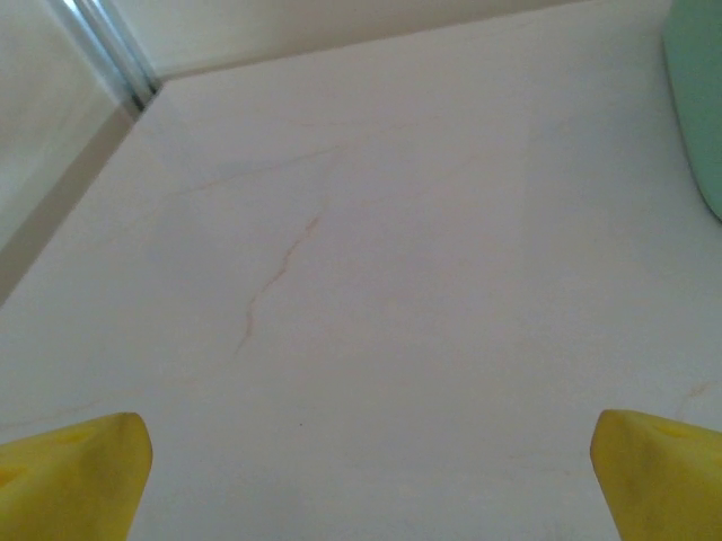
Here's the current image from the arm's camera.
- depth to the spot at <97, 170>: 39.9 cm
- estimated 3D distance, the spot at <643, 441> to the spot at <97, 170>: 44.9 cm
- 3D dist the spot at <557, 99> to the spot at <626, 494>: 25.5 cm
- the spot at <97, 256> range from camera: 28.8 cm
